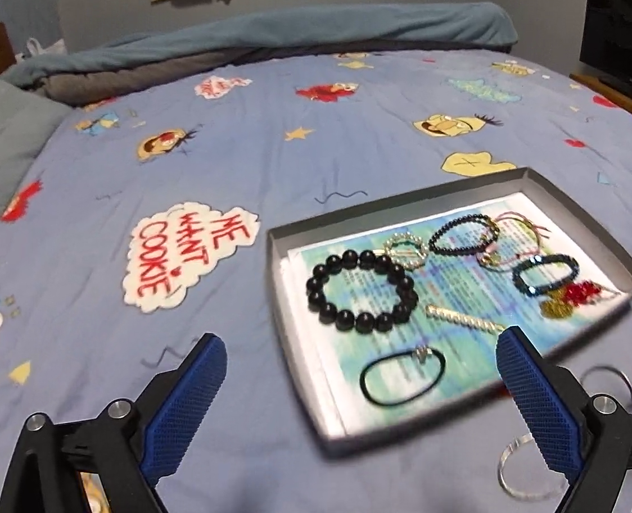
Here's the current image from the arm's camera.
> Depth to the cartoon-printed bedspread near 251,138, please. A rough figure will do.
Estimated at 51 centimetres.
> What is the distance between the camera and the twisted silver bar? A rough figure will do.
The depth is 24 centimetres.
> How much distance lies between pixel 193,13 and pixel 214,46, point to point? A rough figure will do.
They're about 119 centimetres apart.
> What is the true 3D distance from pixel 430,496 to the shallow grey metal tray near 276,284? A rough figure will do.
They're about 19 centimetres apart.
